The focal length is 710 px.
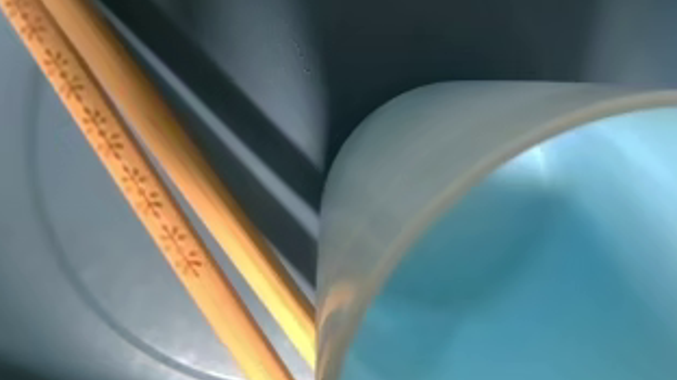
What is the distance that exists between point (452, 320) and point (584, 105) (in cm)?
9.2

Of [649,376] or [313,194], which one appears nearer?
[649,376]

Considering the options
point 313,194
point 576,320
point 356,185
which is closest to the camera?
point 356,185

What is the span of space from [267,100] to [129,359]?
0.068 meters

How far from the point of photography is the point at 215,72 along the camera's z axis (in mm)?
149

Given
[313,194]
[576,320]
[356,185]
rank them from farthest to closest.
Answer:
[313,194] > [576,320] > [356,185]

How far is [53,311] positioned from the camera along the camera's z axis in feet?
0.510

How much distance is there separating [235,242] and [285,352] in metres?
0.028

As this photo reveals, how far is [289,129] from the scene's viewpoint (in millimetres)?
155

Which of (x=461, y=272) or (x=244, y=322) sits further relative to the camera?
(x=461, y=272)

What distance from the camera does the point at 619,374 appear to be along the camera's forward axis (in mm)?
125

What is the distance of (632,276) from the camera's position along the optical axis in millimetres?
130

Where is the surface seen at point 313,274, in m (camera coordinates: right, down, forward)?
(-0.006, 0.019, 0.162)

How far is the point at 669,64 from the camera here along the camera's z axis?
145 mm

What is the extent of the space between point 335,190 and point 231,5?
0.045 m

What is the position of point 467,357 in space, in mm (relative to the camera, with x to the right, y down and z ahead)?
(27, 35, 147)

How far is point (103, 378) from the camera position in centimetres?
16.2

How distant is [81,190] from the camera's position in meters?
0.149

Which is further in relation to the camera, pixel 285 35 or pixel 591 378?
pixel 285 35

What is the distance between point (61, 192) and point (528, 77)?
0.104 m

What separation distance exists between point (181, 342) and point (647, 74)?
11.9 centimetres

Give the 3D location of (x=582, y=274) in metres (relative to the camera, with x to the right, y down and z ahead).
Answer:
(0.049, 0.017, 0.142)

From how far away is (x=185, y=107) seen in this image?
150 millimetres
